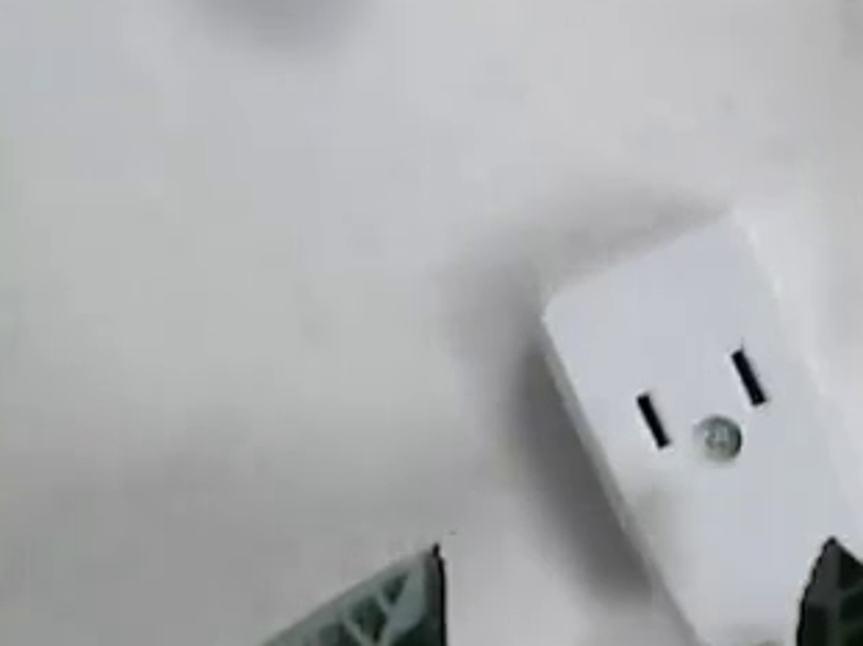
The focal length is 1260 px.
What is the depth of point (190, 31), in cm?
14.0
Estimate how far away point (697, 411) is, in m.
0.146
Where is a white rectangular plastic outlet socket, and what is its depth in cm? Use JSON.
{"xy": [689, 386], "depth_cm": 14.5}
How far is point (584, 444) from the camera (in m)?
0.150
